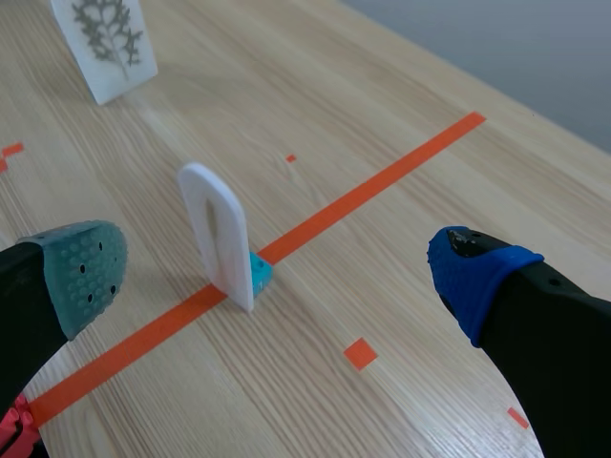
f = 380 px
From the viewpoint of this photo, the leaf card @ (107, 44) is 412 millimetres away.
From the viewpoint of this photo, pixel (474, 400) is 273 millimetres away.
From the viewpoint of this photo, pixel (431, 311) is 311 millimetres away.
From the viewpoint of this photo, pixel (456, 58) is 862 millimetres away.
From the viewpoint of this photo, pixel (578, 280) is 332 millimetres away.
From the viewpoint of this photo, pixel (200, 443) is 251 millimetres away.
